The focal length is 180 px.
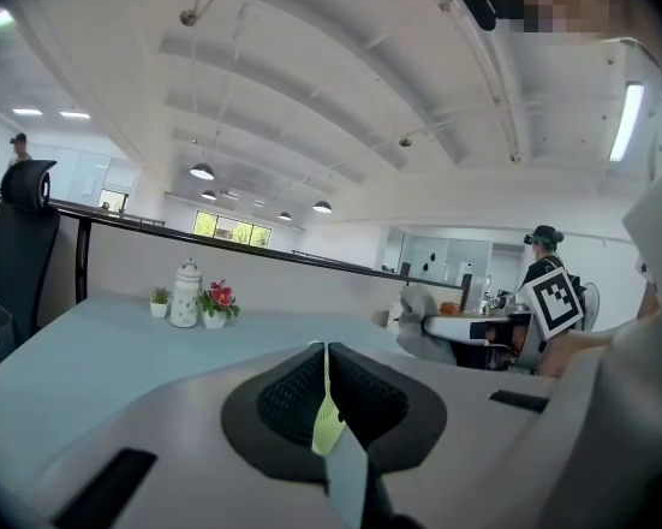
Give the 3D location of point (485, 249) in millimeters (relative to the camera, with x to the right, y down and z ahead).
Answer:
(4017, -344, 3897)

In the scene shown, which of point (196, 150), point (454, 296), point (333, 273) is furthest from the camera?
point (196, 150)

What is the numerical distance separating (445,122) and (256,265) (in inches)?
137.29

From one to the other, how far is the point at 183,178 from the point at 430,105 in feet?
21.55

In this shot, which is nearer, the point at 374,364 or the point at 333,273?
the point at 374,364

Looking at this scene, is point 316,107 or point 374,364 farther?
point 316,107

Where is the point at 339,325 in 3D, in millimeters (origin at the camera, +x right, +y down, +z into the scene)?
(39, 276, 802)

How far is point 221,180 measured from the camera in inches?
194.54

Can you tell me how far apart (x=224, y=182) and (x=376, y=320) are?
615.6 cm

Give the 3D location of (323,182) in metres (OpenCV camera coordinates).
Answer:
(-0.219, -2.642, 5.461)

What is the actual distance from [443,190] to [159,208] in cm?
775.0

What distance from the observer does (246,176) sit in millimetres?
5038

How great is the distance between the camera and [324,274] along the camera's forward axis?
35.19 inches

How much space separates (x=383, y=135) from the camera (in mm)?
3191

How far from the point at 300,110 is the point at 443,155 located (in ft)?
9.67

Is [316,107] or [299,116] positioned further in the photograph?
[299,116]

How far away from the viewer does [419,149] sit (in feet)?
10.51

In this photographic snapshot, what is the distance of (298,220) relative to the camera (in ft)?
20.23

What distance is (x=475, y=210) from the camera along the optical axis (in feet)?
9.57

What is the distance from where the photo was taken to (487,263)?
12.636 ft

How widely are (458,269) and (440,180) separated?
2.40m

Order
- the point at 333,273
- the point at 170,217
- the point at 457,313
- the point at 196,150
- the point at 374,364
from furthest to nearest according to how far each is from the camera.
the point at 170,217, the point at 196,150, the point at 457,313, the point at 333,273, the point at 374,364

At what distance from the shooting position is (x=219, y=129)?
10.139ft
